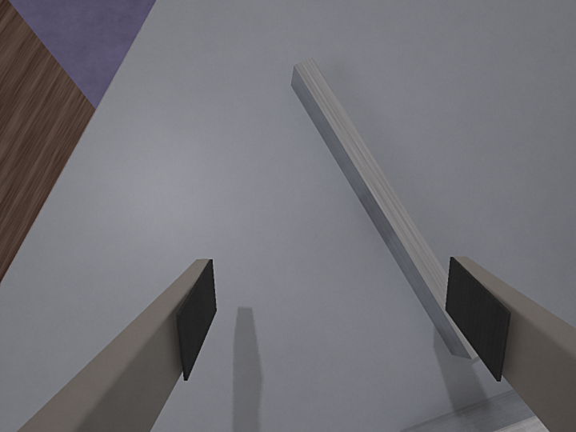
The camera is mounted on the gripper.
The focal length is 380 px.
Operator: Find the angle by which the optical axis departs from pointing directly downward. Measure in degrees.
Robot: 15°
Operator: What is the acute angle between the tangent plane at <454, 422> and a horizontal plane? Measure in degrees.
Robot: 90°
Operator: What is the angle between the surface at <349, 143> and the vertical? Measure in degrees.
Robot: 90°
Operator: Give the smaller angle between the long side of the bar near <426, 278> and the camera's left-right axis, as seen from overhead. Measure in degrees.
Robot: 61°
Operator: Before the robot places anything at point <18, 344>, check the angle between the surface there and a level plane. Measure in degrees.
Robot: 0°
